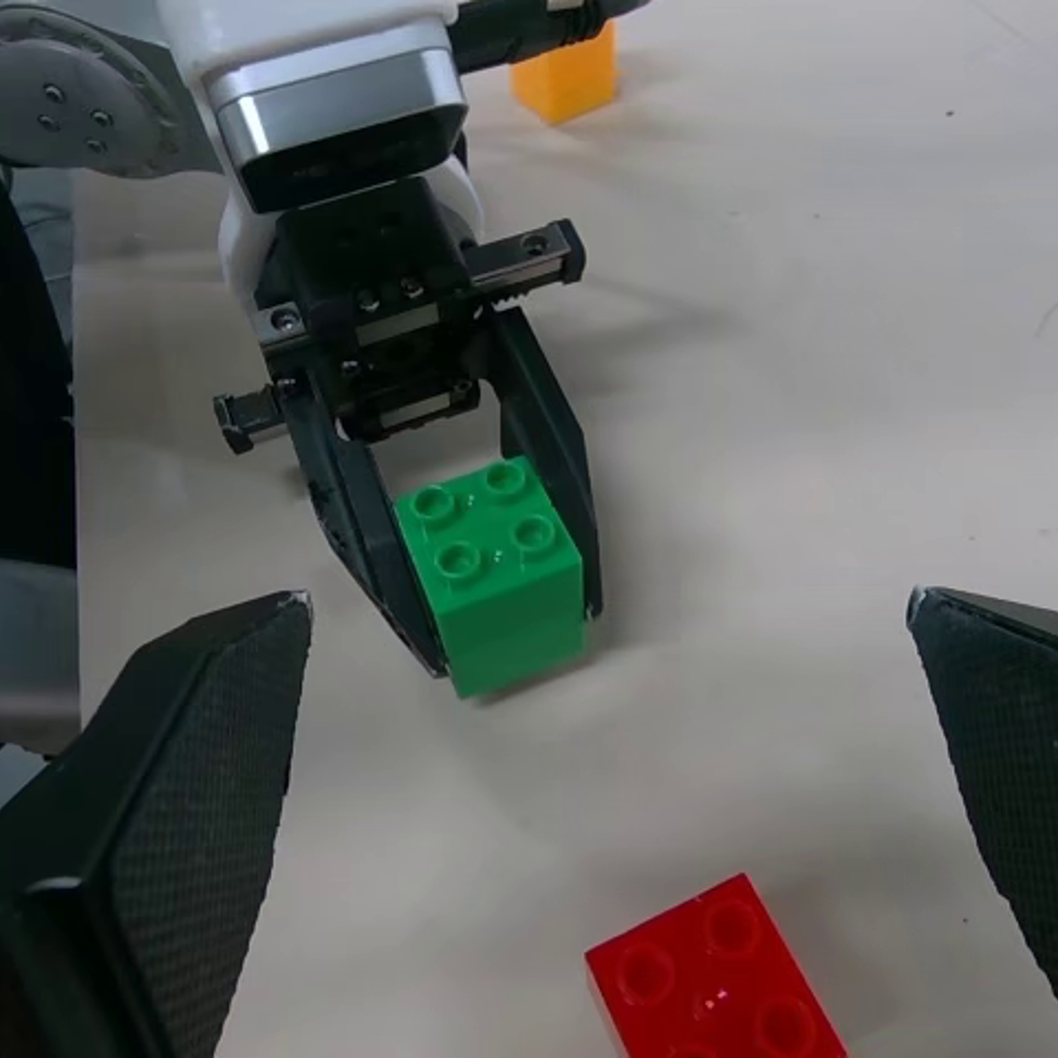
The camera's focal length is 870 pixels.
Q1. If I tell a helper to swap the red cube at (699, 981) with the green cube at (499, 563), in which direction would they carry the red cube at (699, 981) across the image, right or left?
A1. left

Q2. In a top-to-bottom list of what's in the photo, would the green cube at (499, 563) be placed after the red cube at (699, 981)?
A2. no

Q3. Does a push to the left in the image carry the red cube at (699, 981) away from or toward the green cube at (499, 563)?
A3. toward

